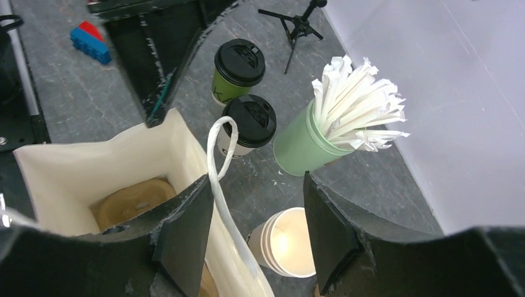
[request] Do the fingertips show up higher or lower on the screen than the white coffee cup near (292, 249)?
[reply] Higher
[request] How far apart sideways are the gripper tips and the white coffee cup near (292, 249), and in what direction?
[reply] Right by 46 mm
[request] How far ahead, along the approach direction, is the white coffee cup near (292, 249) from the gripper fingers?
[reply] 48 mm
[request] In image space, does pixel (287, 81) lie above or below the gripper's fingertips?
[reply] Above
